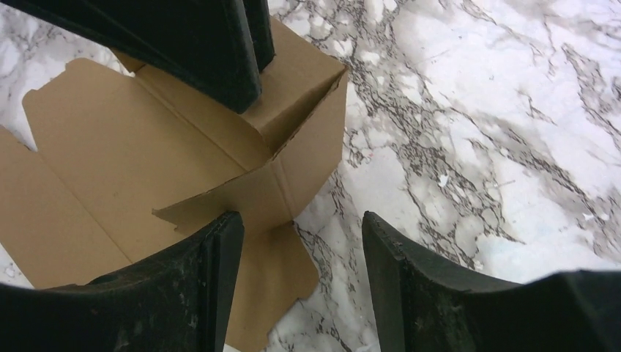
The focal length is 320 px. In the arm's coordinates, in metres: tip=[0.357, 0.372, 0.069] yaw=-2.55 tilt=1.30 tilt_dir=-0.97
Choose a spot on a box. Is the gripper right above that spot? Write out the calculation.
Box: pixel (151, 160)
Spot straight below the gripper: (308, 243)
Offset right in the image ≈ -0.113 m
Offset up in the image ≈ 0.061 m
Image right, in the arm's axes = (cos(yaw), sin(yaw)) = (cos(-2.55), sin(-2.55)) = (-0.830, -0.558)
Image up, in the arm's axes = (-sin(yaw), cos(yaw)) = (0.558, -0.830)
Move = offset right * image right + offset up * image up = -0.113 * (-0.830, -0.558) + 0.061 * (0.558, -0.830) = (0.128, 0.012) m
Goal = tip + move = (0.357, 0.372) + (0.128, 0.012) = (0.485, 0.384) m
Distance to move = sqrt(0.128^2 + 0.012^2) = 0.129 m
Lined up (within 0.02 m)? 0.129 >= 0.02, so no
